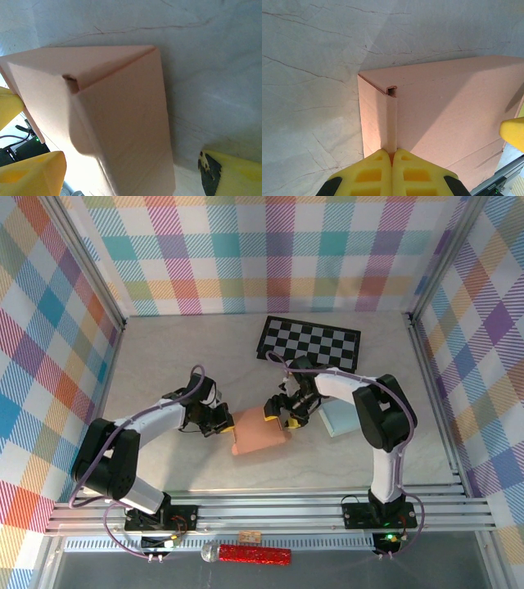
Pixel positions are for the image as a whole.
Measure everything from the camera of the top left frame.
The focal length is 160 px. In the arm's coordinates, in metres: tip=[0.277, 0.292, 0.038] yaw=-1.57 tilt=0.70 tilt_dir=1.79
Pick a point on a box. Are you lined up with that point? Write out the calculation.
Box: at (123, 123)
Where the gripper would land if lowered vertically: (131, 159)
Offset right in the image ~ 0.002 m
Offset up in the image ~ 0.035 m
Image right, in the arm's axes = (cos(yaw), sin(yaw)) = (cos(-1.57), sin(-1.57)) = (0.001, -1.000)
Image up, in the arm's axes = (-sin(yaw), cos(yaw)) = (1.000, 0.001)
Move = offset right * image right + offset up * image up = 0.002 * (0.001, -1.000) + 0.035 * (1.000, 0.001) = (0.035, -0.002) m
Target = tip + move = (0.277, 0.292) + (0.035, -0.002) = (0.312, 0.290) m
Distance to move = sqrt(0.035**2 + (-0.002)**2) = 0.035 m
Lined up (within 0.02 m)? 0.035 >= 0.02, so no
